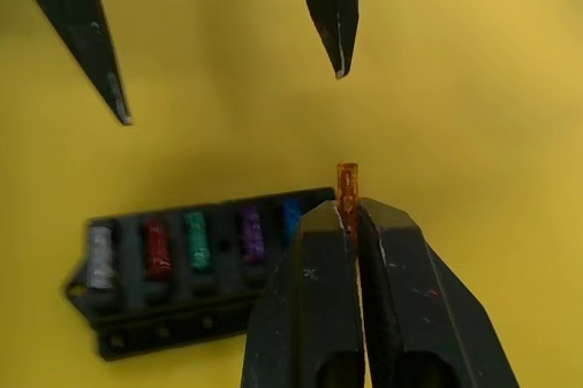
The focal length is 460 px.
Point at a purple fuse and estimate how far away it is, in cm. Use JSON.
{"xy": [252, 235], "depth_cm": 15.4}
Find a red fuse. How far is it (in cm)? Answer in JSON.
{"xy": [154, 231], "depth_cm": 14.8}
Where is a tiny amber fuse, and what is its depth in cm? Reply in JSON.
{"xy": [347, 170], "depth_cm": 10.0}
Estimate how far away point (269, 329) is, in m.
0.06
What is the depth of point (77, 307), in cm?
14.0
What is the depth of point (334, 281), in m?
0.07
